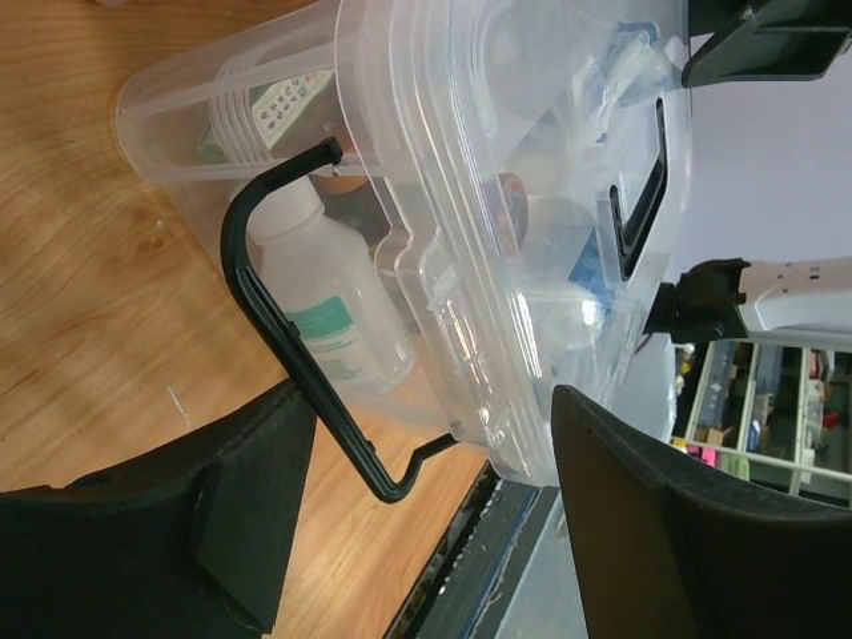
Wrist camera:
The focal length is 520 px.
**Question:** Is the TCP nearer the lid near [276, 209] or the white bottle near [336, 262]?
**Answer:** white bottle

